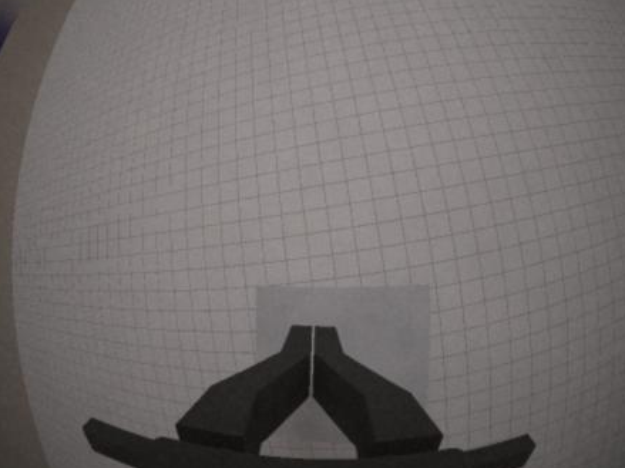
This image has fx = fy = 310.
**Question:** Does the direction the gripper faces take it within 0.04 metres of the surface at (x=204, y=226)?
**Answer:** No.

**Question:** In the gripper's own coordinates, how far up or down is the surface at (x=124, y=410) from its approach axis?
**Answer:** To bring the jaws onto the surface at (x=124, y=410) vertically in the wrist view, the gripper should travel 0.122 metres down.

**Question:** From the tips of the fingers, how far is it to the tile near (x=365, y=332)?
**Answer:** Distance from the fingertips to the tile near (x=365, y=332): 0.055 metres.

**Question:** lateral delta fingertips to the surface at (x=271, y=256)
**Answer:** The left-right offset of the surface at (x=271, y=256) with respect to the end effector is 0.027 metres left.

